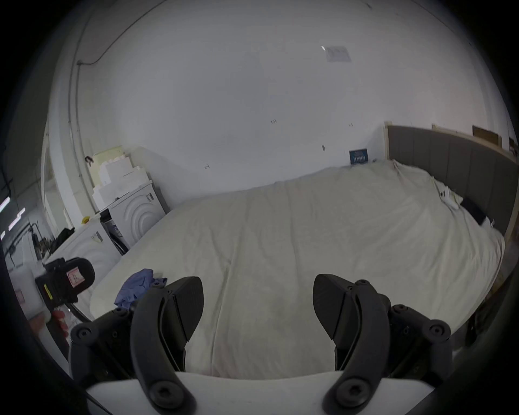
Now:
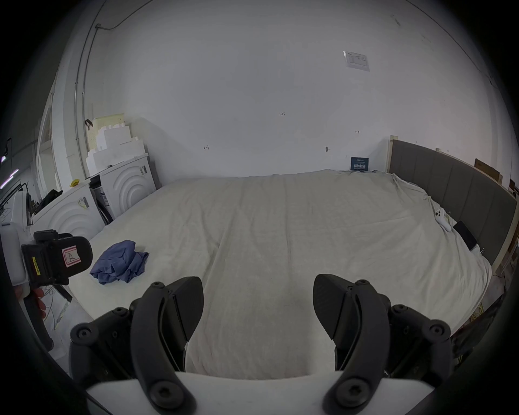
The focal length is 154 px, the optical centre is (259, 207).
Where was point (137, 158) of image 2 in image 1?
[142, 187]
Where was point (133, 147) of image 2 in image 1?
[136, 176]
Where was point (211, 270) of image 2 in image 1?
[226, 287]
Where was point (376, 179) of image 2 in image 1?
[377, 169]
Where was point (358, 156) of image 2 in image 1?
[355, 148]
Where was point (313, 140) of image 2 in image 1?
[309, 141]
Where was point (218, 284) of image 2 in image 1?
[234, 299]
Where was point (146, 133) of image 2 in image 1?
[147, 161]
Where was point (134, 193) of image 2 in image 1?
[145, 220]
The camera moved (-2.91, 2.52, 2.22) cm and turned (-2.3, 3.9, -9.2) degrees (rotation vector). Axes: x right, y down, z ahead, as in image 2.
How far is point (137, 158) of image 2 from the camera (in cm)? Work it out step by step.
Same point in image 1: (142, 187)
Lens distortion: too large to triangulate
Depth by eye ≈ 102.1 cm
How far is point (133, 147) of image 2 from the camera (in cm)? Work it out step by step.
Same point in image 1: (136, 176)
Lens distortion: too large to triangulate
Depth by eye ≈ 101.2 cm
